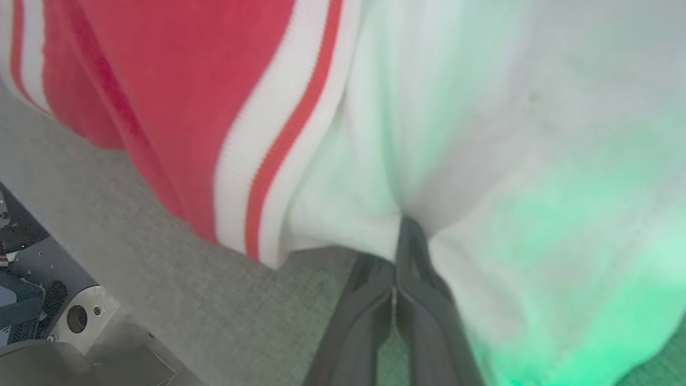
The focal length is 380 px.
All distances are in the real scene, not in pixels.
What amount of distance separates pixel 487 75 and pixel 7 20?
120 mm

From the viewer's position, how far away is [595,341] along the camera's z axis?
73mm

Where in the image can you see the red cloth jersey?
[150,7]

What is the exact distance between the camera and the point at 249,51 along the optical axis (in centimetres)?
7.9

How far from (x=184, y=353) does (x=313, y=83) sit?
0.100m

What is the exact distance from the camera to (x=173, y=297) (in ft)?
0.423

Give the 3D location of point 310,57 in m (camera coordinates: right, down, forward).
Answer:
(-0.007, -0.028, 0.078)

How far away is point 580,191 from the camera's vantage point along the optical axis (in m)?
0.070

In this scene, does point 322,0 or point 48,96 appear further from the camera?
point 48,96

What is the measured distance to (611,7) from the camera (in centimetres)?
6.3

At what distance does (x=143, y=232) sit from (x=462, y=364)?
4.29 inches

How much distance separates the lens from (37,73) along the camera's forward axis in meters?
0.101

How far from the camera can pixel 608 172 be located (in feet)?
0.223

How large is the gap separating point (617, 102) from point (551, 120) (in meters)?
0.012

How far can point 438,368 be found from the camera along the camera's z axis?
61 millimetres

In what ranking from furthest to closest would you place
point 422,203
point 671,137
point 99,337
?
point 99,337, point 422,203, point 671,137

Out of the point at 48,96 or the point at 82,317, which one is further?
the point at 82,317

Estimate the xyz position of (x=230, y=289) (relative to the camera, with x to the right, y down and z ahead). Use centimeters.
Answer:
(-3.3, 2.9, 12.0)
